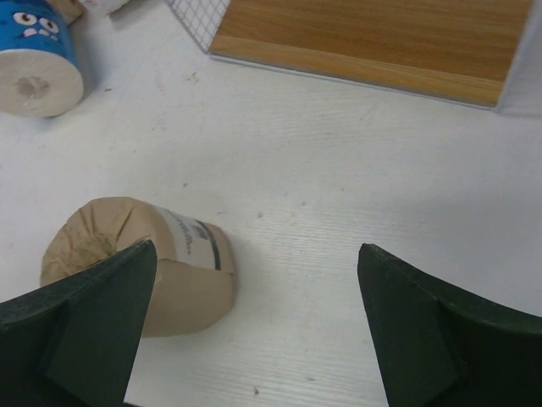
Camera distance of the spot at pixel (373, 153), in cm? Digits only.
Answer: 33.6
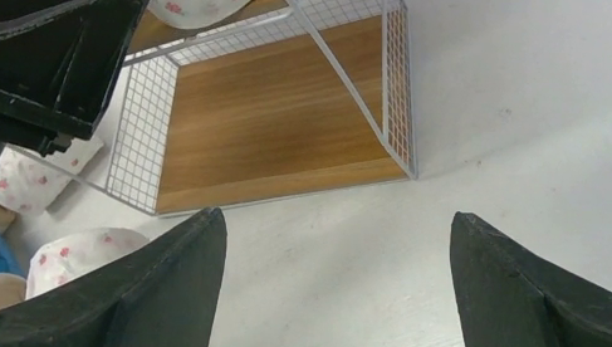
Camera distance of the spot at pixel (94, 336), in cm? Digits only.
Answer: 7.5
